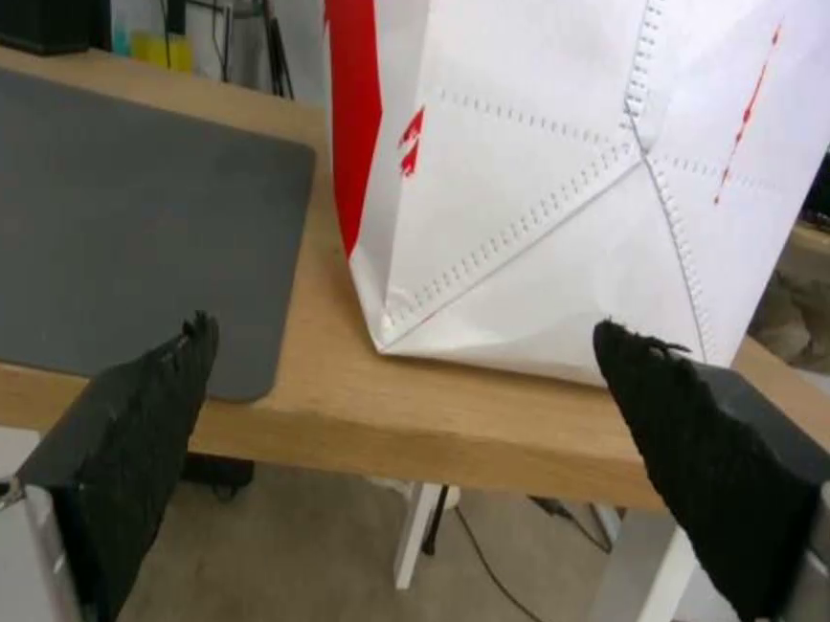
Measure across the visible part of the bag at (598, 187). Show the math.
Actual size ≈ 22.6 cm
Edges: (334, 187), (809, 187)
Size in pixels = 809 - 334 = 475 px
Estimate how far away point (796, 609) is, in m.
0.074
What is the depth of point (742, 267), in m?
0.219
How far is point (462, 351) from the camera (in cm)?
21.9
